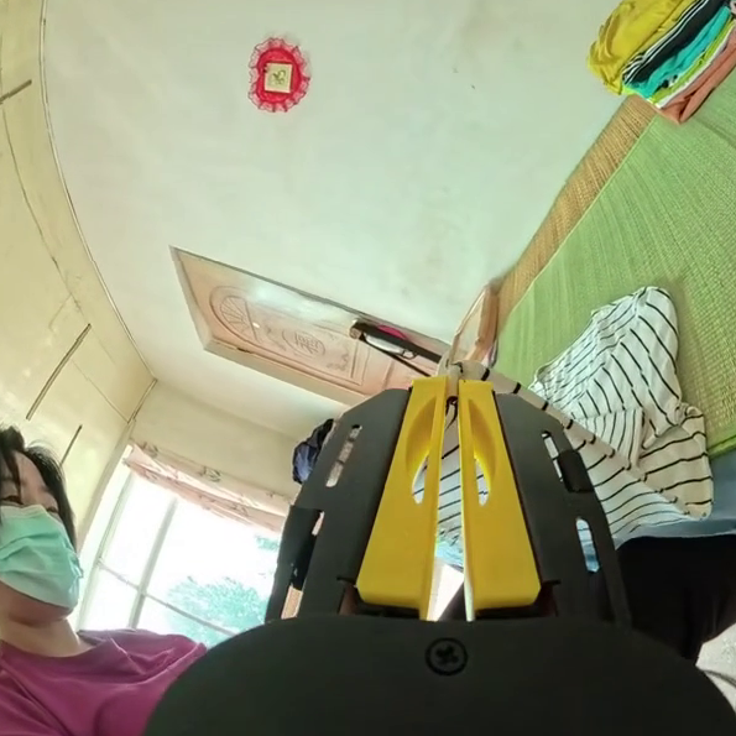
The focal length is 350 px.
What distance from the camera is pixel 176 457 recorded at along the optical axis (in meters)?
3.66

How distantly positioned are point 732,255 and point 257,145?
1.68 m

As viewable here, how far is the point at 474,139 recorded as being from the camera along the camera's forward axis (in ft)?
3.44

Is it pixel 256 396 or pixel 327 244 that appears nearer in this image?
pixel 327 244

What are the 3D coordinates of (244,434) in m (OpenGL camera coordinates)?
(-1.451, -0.743, -3.898)

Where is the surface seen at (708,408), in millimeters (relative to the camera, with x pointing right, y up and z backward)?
(383, -43, -264)

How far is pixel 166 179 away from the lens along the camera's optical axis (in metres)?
1.65

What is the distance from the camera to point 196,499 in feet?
11.12

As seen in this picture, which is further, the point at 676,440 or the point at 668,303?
the point at 668,303

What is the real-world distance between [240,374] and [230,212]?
1752mm

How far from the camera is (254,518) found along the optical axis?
333.1 cm

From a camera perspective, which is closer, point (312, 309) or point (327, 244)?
point (327, 244)

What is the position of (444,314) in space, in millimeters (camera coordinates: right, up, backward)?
(400, 286, -1793)

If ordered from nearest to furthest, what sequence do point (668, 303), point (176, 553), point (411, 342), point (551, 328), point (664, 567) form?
point (664, 567), point (668, 303), point (551, 328), point (411, 342), point (176, 553)

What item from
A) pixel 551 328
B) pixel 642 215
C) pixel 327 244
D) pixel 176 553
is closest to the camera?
pixel 642 215

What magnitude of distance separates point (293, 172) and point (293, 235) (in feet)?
1.16

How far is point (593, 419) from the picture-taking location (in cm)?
48.8

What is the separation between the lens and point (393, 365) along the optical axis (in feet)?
7.80

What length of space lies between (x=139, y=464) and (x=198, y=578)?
1.42 m

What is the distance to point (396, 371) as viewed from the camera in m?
2.43

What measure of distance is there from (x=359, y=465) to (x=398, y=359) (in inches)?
79.13

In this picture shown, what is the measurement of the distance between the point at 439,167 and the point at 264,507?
346.1 centimetres

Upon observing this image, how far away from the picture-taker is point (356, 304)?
1981mm
